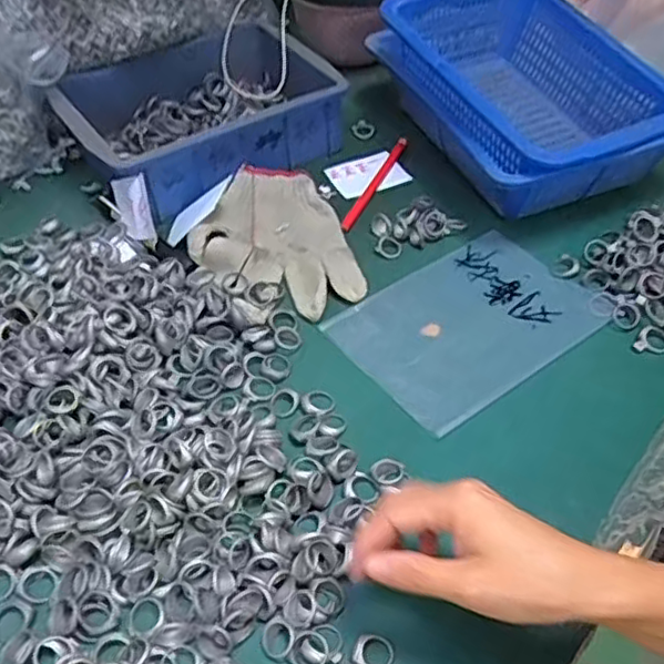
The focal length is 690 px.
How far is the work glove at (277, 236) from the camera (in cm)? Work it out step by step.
Opposite edges: (201, 221), (366, 297)
True span: about 16.0 cm
Apparent span = sqrt((366 - 201)^2 + (297 - 221)^2) = 182 px
Depth = focal length * true span / apparent span = 690 * 16.0 / 182 = 60.7 cm
